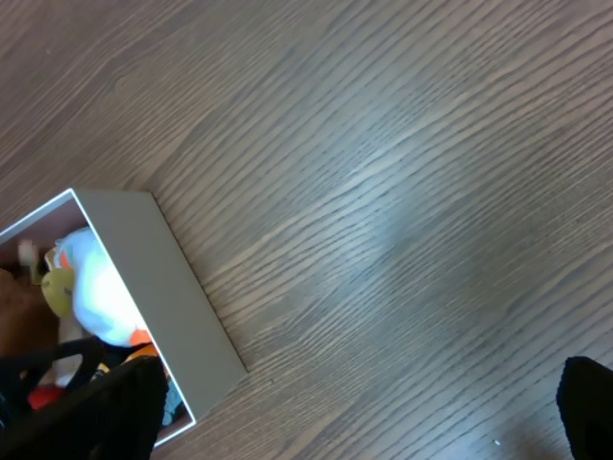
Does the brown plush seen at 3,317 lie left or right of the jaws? left
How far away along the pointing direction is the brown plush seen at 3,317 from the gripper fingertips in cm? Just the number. 18.9
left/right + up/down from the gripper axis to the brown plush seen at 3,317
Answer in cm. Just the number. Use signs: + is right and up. (-27.7, -12.5)
